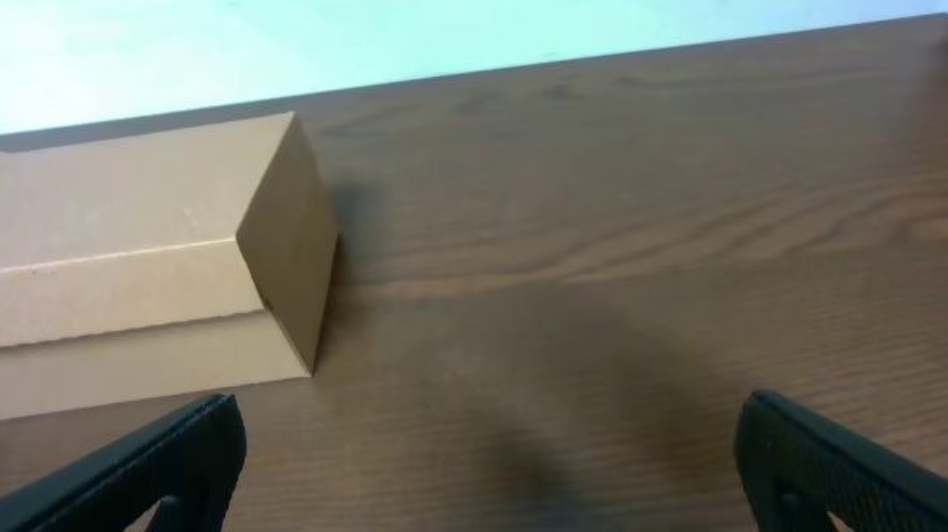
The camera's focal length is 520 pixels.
1. If you want to line up with the box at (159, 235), is it a left or a right move?
left
2. Would the box remain out ahead of the end effector after it moves 4.1 in forward? (Y/N)
Y
